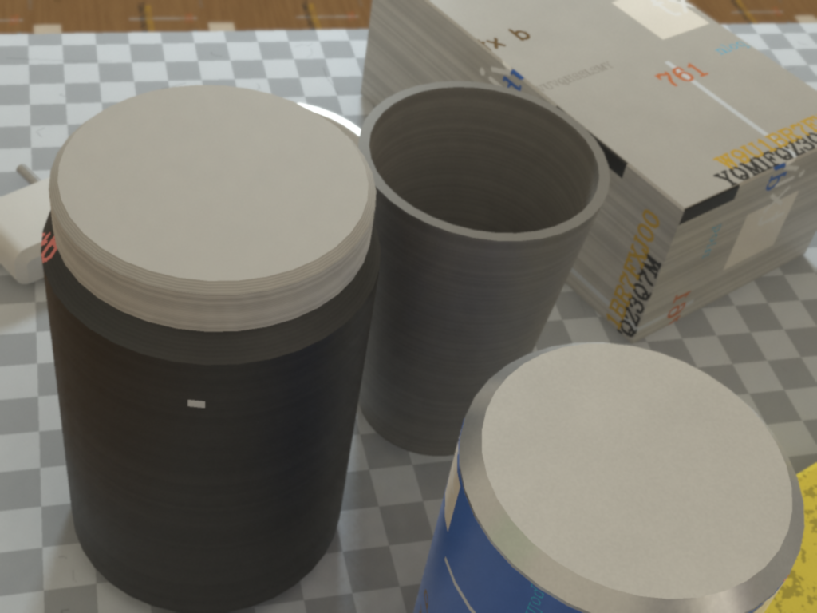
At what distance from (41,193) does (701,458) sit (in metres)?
0.266

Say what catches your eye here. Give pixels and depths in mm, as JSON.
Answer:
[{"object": "cup", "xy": [460, 275], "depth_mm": 310}]

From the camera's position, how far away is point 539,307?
33.1 centimetres

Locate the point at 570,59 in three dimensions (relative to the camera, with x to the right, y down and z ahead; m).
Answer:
(0.060, -0.092, 0.435)

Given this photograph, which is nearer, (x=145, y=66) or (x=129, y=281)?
(x=129, y=281)

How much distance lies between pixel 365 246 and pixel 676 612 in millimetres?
102

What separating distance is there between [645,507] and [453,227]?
95 mm

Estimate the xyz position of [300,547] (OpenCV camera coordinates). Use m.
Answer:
(-0.029, 0.066, 0.319)

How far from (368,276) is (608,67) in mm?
199

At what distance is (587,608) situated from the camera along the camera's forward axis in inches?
8.76

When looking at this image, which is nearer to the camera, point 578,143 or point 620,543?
point 620,543

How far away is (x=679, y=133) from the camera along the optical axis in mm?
410

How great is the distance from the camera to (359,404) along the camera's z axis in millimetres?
389

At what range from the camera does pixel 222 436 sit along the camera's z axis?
26.7 cm

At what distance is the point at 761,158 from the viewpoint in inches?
16.00

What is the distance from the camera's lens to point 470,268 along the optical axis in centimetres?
30.7

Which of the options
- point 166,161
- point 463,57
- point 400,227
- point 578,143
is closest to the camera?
point 166,161

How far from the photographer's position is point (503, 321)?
326 mm
